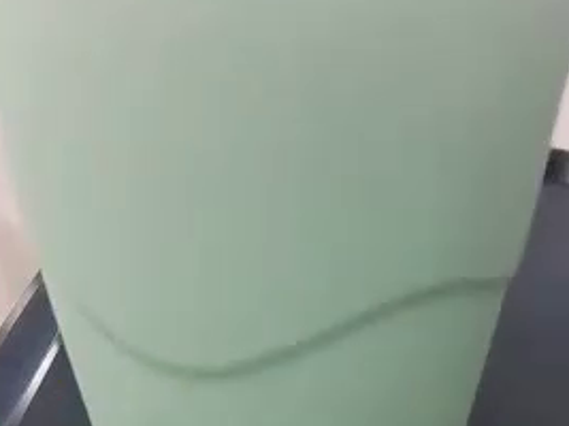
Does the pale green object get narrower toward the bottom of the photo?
Yes, it tapers downward.
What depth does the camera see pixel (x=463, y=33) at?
74 millimeters
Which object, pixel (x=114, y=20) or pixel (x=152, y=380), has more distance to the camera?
Pixel (x=152, y=380)
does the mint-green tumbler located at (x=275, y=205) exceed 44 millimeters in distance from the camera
Yep
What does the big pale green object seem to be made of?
Probably smooth plastic
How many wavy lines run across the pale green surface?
There is one wavy line.
